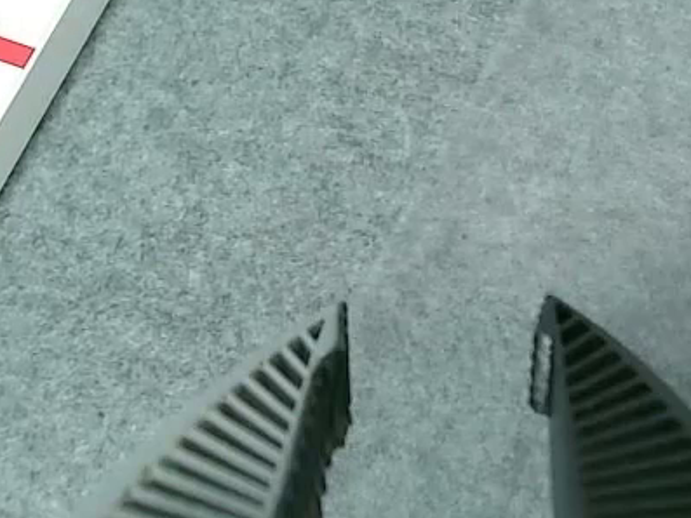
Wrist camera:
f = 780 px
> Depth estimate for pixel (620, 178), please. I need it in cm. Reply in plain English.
In camera coordinates, pixel (620, 178) has a depth of 29.1cm.
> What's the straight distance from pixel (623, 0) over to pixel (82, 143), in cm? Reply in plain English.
Between pixel (623, 0) and pixel (82, 143), the distance is 23.0cm.
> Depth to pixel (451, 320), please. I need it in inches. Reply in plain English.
From the viewpoint of this photo, pixel (451, 320) is 11.3in away.
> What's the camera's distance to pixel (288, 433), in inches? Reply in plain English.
From the lens, pixel (288, 433) is about 4.0in away.
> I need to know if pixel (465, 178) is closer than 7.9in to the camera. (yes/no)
no
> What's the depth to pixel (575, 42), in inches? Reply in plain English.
From the lens, pixel (575, 42) is about 12.1in away.
